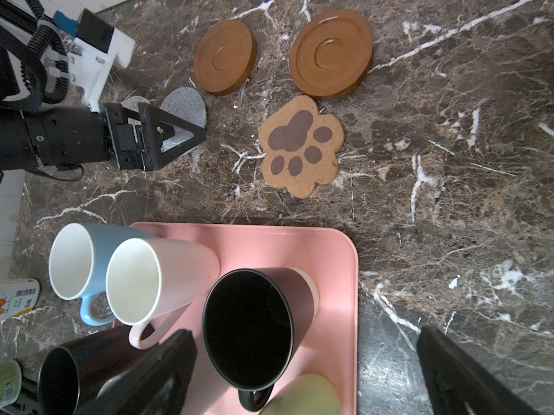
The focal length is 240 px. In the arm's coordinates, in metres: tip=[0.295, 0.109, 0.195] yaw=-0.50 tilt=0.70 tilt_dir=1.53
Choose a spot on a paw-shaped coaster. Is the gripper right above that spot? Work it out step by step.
Paw-shaped coaster: pixel (301, 137)
Going straight down, the gripper lands at: (361, 279)
Offset right in the picture ~ -0.069 m
Offset up in the picture ~ 0.165 m
Picture right, in the arm's axes = (cos(yaw), sin(yaw)) = (cos(-0.50), sin(-0.50)) = (0.878, -0.479)
Picture up, in the arm's axes = (-sin(yaw), cos(yaw)) = (0.479, 0.878)
Move = offset right * picture right + offset up * picture up = -0.069 * (0.878, -0.479) + 0.165 * (0.479, 0.878) = (0.018, 0.178) m
Goal = tip + move = (0.295, 0.109) + (0.018, 0.178) = (0.313, 0.287) m
Distance to move = sqrt(0.018**2 + 0.178**2) = 0.179 m
Lined up (within 0.02 m)? 0.179 >= 0.02, so no
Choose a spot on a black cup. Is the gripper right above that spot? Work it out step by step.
Black cup: pixel (84, 362)
Going straight down, the gripper lands at: (361, 279)
Offset right in the picture ~ -0.303 m
Offset up in the picture ~ -0.086 m
Picture right, in the arm's axes = (cos(yaw), sin(yaw)) = (cos(-0.50), sin(-0.50)) = (0.878, -0.479)
Picture up, in the arm's axes = (-sin(yaw), cos(yaw)) = (0.479, 0.878)
Move = offset right * picture right + offset up * picture up = -0.303 * (0.878, -0.479) + (-0.086) * (0.479, 0.878) = (-0.307, 0.070) m
Goal = tip + move = (0.295, 0.109) + (-0.307, 0.070) = (-0.012, 0.179) m
Distance to move = sqrt((-0.307)**2 + 0.070**2) = 0.315 m
Lined up (within 0.02 m)? 0.315 >= 0.02, so no
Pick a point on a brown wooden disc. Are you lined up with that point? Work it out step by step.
Brown wooden disc: pixel (224, 60)
Going straight down, the gripper lands at: (361, 279)
Offset right in the picture ~ -0.194 m
Offset up in the picture ~ 0.303 m
Picture right, in the arm's axes = (cos(yaw), sin(yaw)) = (cos(-0.50), sin(-0.50)) = (0.878, -0.479)
Picture up, in the arm's axes = (-sin(yaw), cos(yaw)) = (0.479, 0.878)
Move = offset right * picture right + offset up * picture up = -0.194 * (0.878, -0.479) + 0.303 * (0.479, 0.878) = (-0.025, 0.359) m
Goal = tip + move = (0.295, 0.109) + (-0.025, 0.359) = (0.270, 0.468) m
Distance to move = sqrt((-0.025)**2 + 0.359**2) = 0.360 m
Lined up (within 0.02 m)? 0.360 >= 0.02, so no
